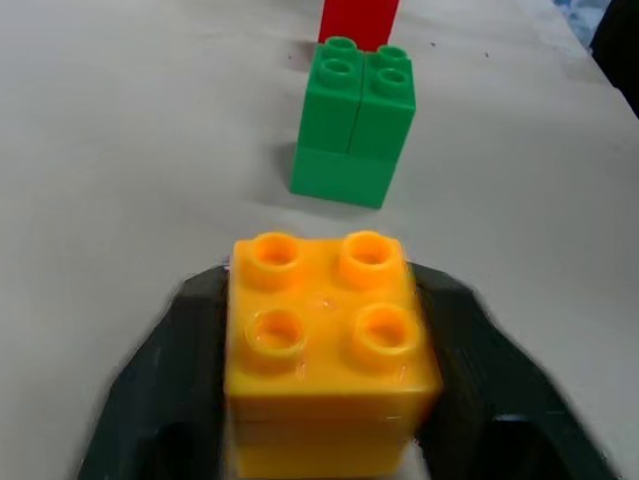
**Question:** If objects in the photo were listed from top to bottom, which of the green cube @ column 335, row 79 or the red cube @ column 361, row 4 would come earlier?
**Answer:** the red cube

**Question:** If a point cloud filter discards everything beyond a cutoff distance, which of the red cube @ column 361, row 4 or the green cube @ column 335, row 79 could survive while the other is cut?
**Answer:** the green cube

